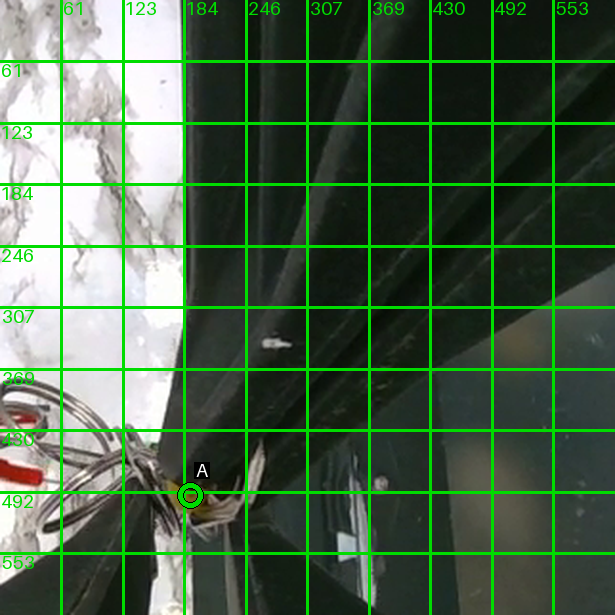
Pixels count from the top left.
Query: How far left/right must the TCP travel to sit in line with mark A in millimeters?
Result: 2 millimetres right
